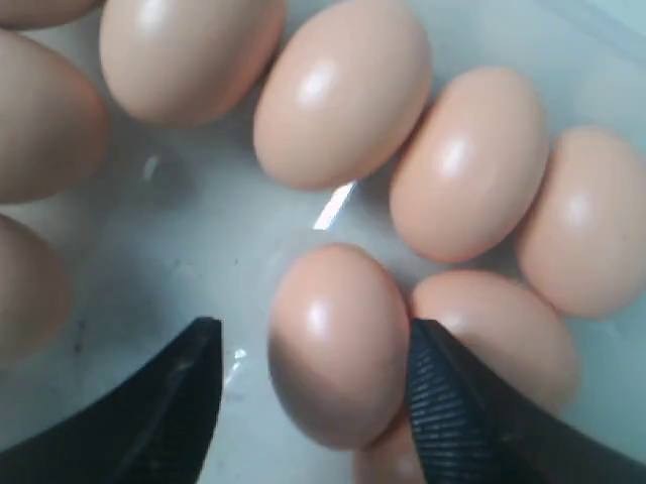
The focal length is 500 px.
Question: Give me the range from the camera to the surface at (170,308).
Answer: ~167 mm

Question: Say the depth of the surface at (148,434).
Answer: ~71 mm

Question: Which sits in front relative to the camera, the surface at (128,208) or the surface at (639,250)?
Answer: The surface at (639,250)

